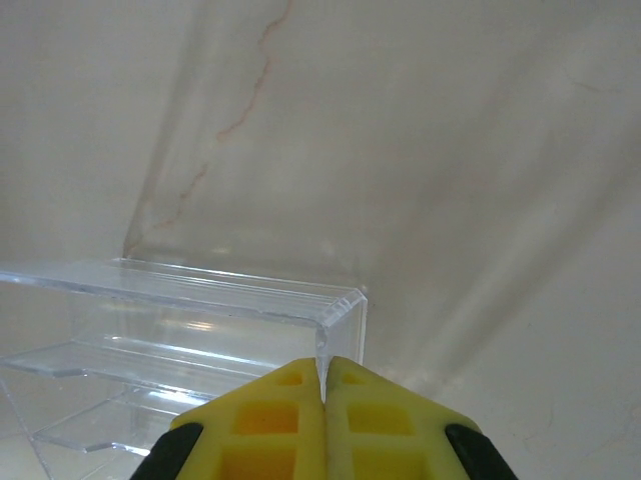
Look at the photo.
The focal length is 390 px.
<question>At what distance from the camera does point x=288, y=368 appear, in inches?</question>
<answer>3.3</answer>
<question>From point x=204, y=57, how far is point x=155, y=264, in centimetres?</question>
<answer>8.3</answer>
